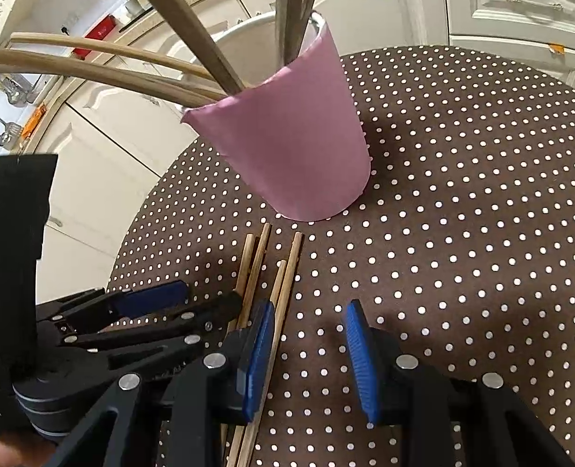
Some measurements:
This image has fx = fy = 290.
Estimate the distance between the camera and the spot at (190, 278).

Approximately 210 mm

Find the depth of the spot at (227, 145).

Approximately 120 mm

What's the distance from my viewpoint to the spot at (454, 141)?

Approximately 164 mm

